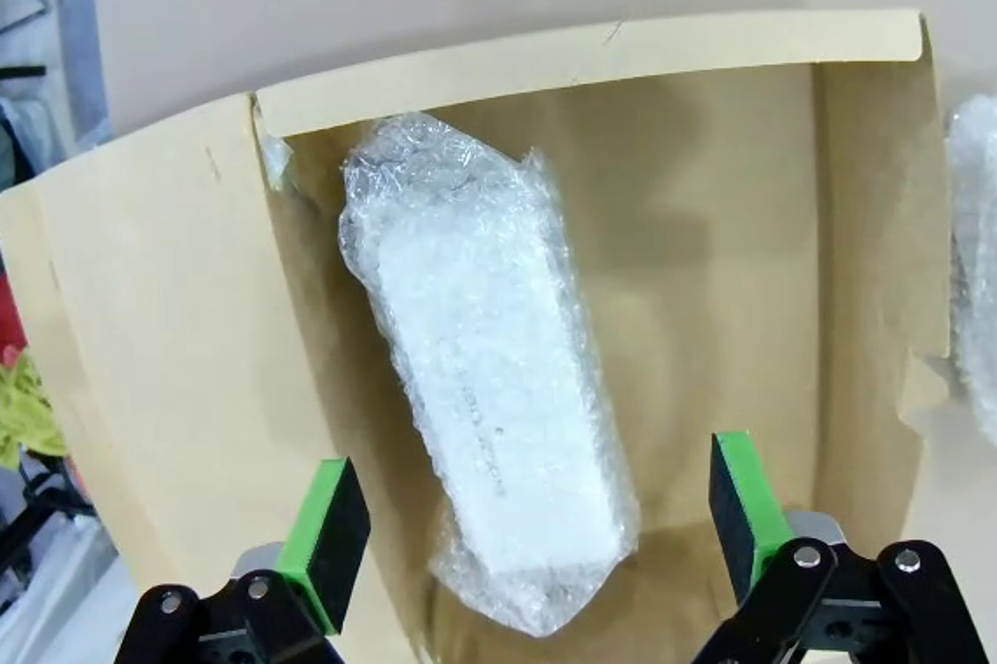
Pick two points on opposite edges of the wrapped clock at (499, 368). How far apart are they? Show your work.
Physical size ≈ 5.8 cm
Endpoints: (404, 393), (593, 344)
Size in the image = √((593 - 404)² + (393 - 344)²) = 195 px
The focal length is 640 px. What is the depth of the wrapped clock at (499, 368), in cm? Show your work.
Distance from the camera = focal length × physical size / size in the image = 640 × 5.8 / 195 = 19.0 cm
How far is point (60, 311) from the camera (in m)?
0.224
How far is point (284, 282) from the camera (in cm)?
16.5
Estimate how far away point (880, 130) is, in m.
0.183
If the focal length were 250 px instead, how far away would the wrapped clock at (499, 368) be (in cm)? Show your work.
Distance from the camera = focal length × physical size / size in the image = 250 × 5.8 / 195 = 7.4 cm
